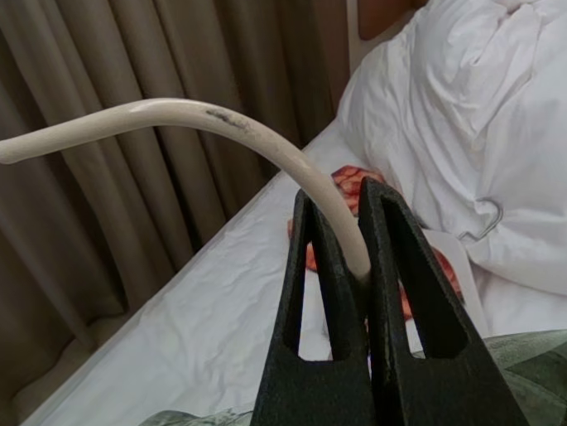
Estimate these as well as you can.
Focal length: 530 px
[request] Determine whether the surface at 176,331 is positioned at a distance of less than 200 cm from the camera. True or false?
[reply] True
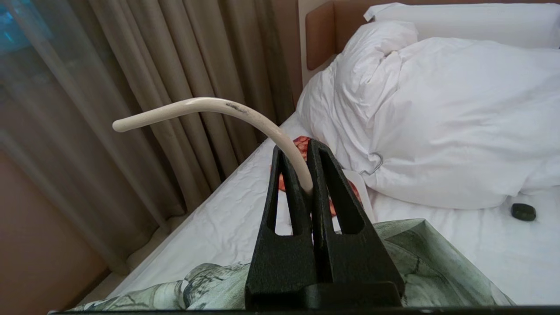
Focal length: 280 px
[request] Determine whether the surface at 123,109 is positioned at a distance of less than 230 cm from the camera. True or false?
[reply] True
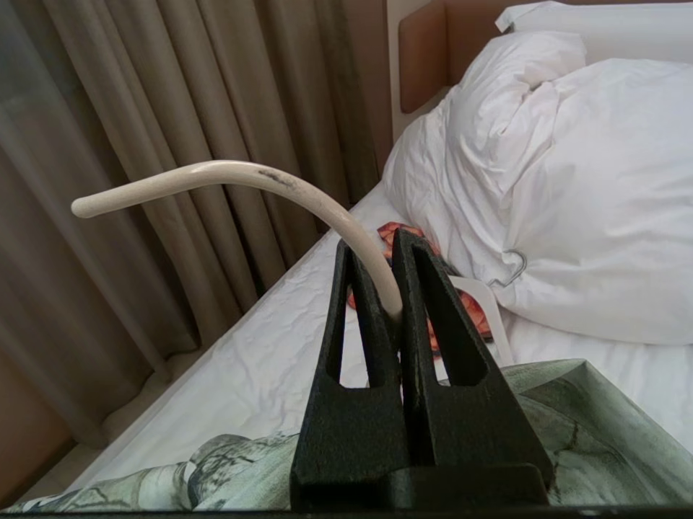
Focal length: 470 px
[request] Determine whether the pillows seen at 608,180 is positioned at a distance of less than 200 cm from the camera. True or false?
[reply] True
